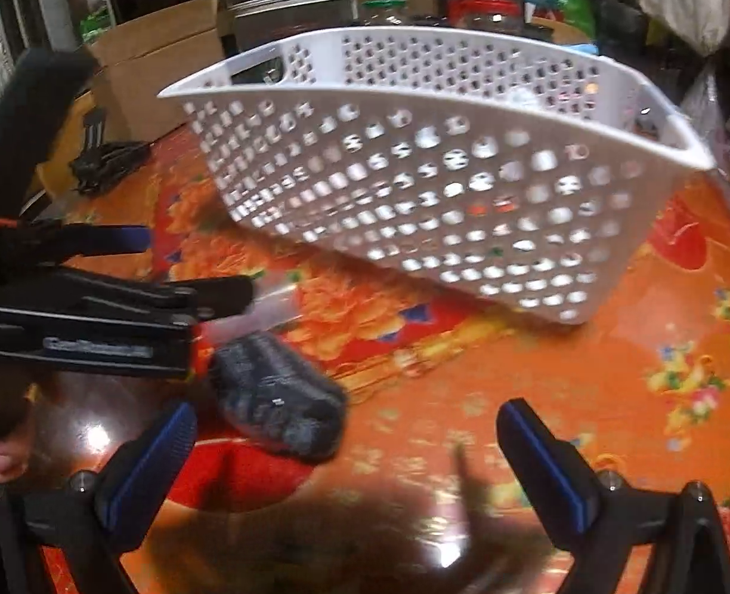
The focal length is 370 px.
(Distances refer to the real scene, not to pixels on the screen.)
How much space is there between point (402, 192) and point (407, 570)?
0.167 meters

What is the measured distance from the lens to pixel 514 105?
0.108 m

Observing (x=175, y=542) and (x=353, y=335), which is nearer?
(x=175, y=542)

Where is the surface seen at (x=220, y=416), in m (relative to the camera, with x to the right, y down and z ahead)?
(-0.076, 0.064, 0.177)

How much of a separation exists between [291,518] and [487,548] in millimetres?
88

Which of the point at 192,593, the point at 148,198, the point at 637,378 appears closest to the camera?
the point at 192,593

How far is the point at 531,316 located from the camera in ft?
0.667

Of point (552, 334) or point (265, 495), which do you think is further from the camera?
point (552, 334)

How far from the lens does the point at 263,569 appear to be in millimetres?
124

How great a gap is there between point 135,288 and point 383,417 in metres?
0.125

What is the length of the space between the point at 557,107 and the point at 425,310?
8.58 inches

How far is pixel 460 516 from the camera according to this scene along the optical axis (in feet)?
0.447

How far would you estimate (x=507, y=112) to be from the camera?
0.110 meters

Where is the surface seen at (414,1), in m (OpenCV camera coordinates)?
(0.144, -0.775, 0.730)

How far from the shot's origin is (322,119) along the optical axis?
0.149m

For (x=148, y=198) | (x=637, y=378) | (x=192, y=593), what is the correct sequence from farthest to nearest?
(x=148, y=198)
(x=637, y=378)
(x=192, y=593)

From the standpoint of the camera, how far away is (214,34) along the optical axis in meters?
0.449

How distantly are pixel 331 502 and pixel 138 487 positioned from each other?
0.099 m

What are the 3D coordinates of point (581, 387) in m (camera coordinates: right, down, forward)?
(0.117, 0.048, 0.169)

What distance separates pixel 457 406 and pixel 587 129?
0.136 metres

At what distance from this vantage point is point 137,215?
0.320 m

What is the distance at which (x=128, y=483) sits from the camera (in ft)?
0.211

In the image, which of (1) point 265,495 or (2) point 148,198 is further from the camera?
(2) point 148,198
